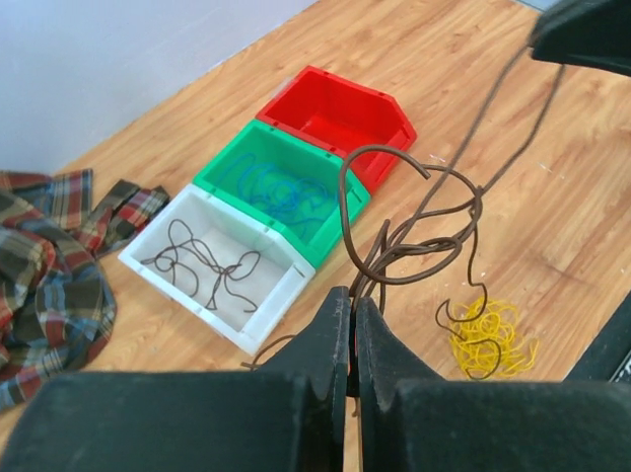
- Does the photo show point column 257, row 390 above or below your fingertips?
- below
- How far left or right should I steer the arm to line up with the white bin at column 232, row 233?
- left: 15.7 cm
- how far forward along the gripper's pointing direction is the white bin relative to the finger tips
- 27.8 cm
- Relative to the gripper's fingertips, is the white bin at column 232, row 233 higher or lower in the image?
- higher
